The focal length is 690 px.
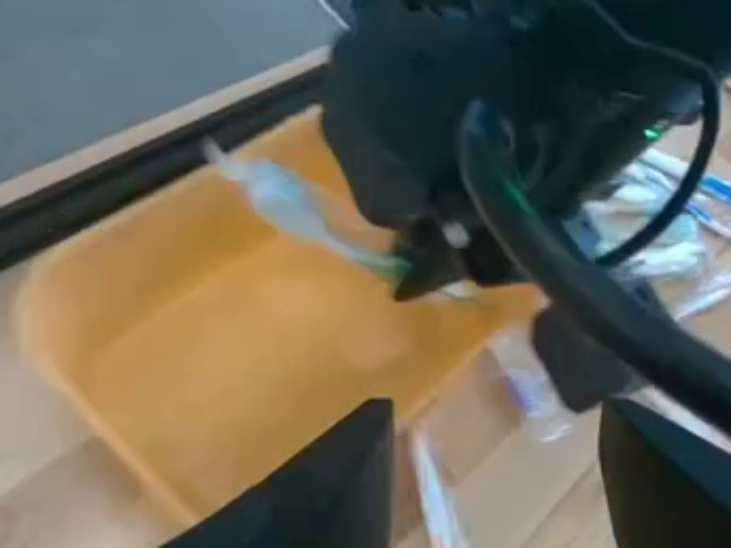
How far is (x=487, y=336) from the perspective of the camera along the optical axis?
386 millimetres

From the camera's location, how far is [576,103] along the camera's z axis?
7.72 inches

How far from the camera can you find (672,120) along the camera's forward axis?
0.669ft

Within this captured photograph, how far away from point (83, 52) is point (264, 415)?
1.48 m

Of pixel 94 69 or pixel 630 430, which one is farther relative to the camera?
pixel 94 69

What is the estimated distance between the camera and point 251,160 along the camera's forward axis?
1.075 ft

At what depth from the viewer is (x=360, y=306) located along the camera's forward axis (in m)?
0.39

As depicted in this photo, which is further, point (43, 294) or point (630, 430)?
point (43, 294)

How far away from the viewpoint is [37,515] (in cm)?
30.4

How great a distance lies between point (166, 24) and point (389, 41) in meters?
1.66

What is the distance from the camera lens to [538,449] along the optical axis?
36.6cm

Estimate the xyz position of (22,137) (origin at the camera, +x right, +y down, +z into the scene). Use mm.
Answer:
(-672, -270, 1450)

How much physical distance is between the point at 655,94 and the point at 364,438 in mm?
154

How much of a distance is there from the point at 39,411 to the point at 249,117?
0.20 metres

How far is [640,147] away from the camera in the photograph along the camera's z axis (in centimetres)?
21.3

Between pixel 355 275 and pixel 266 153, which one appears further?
pixel 355 275

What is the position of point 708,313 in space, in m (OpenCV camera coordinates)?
(0.234, 0.027, 0.444)

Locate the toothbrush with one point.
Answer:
(290,209)
